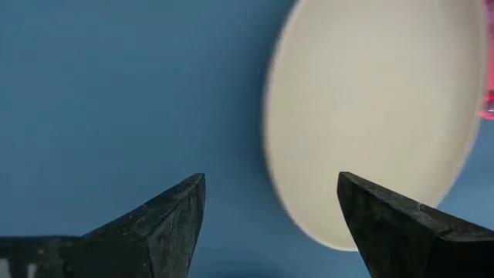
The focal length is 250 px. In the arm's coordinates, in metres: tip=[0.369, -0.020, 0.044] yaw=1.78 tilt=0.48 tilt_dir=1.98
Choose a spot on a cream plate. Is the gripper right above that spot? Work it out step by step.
Cream plate: pixel (378, 84)
Spot straight below the gripper: (228, 153)
Offset right in the image ≈ 0.113 m
Offset up in the image ≈ 0.039 m
Image right, in the arm's axes = (cos(yaw), sin(yaw)) = (cos(1.78), sin(1.78)) = (-0.208, 0.978)
Image up, in the arm's axes = (-sin(yaw), cos(yaw)) = (-0.978, -0.208)
Move = offset right × image right + offset up × image up = 0.113 × (-0.208, 0.978) + 0.039 × (-0.978, -0.208) = (-0.062, 0.102) m
Target = tip + move = (0.369, -0.020) + (-0.062, 0.102) = (0.307, 0.082) m
Length of the move = √((-0.062)² + 0.102²) = 0.119 m
Lined up (within 0.02 m)? 0.119 ≥ 0.02, so no
